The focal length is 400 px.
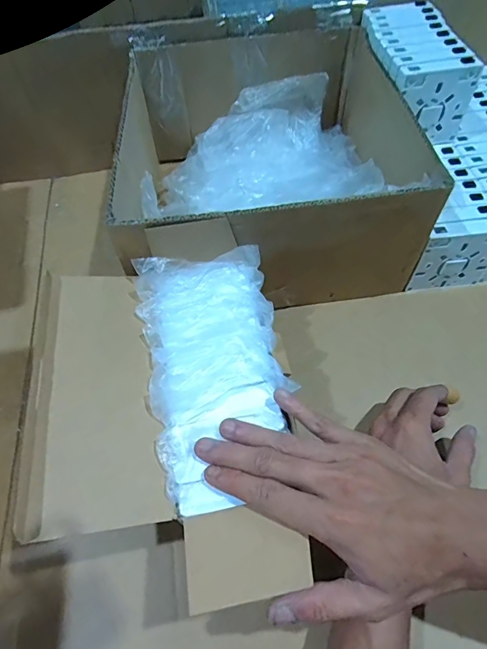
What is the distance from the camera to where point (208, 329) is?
33.6cm

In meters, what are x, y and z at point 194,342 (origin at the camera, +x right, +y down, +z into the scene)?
(-0.040, 0.015, 0.330)

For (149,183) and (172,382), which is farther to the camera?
(149,183)

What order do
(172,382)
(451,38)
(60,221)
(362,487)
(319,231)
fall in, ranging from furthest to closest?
(60,221), (451,38), (319,231), (172,382), (362,487)

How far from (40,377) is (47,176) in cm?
44.9

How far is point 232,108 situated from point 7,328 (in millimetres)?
418

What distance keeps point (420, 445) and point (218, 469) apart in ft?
0.513

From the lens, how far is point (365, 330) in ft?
1.535

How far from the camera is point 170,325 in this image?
33.5 centimetres

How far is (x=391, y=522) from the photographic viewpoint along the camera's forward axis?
0.233m

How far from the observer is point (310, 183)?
1.744 feet

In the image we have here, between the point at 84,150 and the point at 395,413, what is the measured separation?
1.833 ft

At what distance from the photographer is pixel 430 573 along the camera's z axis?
227mm

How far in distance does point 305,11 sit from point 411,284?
1.198ft

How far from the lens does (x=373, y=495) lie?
23.9 centimetres

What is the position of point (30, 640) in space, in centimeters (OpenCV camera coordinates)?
(-16.0, 23.9, 30.2)

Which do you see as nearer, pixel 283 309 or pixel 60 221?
pixel 283 309

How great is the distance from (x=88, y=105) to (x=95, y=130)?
3.4 centimetres

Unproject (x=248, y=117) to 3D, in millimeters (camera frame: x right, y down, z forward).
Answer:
(7, -291, 565)

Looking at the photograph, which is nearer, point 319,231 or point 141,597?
point 141,597

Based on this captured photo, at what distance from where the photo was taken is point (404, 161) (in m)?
0.415

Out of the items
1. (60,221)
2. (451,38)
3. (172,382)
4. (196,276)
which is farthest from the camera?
(60,221)

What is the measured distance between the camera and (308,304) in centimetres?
46.6
